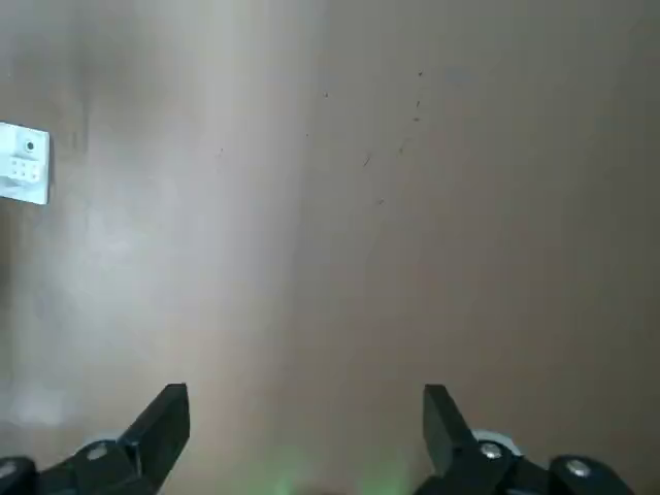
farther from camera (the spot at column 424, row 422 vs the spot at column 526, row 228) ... the spot at column 526, row 228
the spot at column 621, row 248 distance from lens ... 22.0 inches
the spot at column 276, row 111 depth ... 20.6 inches
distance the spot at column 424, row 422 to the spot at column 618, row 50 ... 22.7 inches
